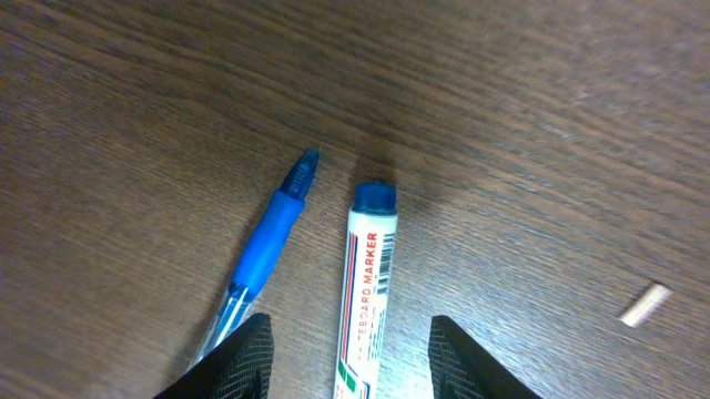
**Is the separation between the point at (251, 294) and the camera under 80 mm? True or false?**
False.

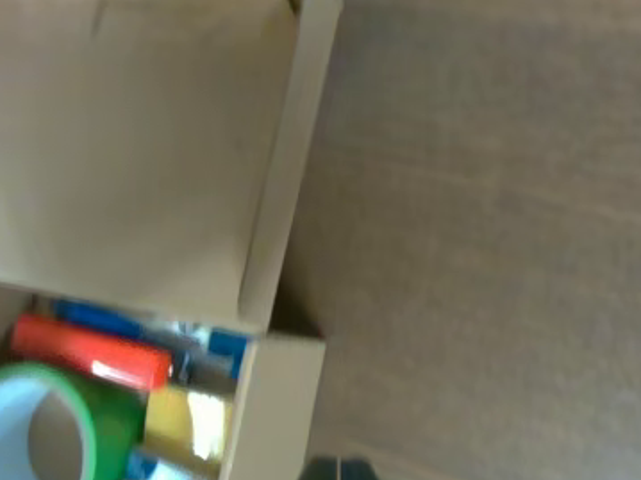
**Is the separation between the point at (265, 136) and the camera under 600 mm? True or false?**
True.

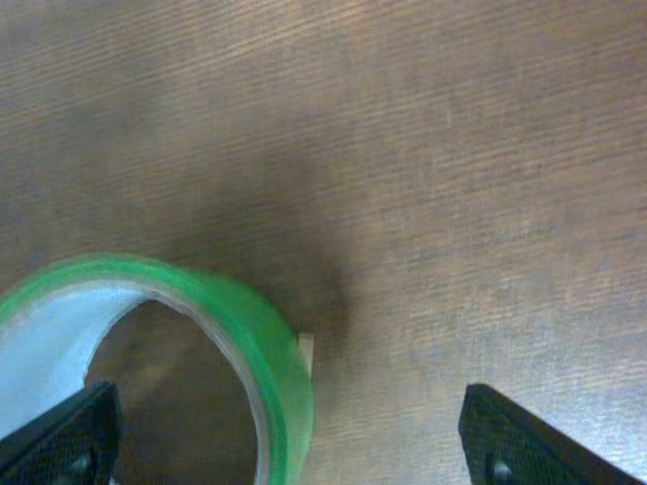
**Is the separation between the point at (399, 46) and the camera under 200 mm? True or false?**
True.

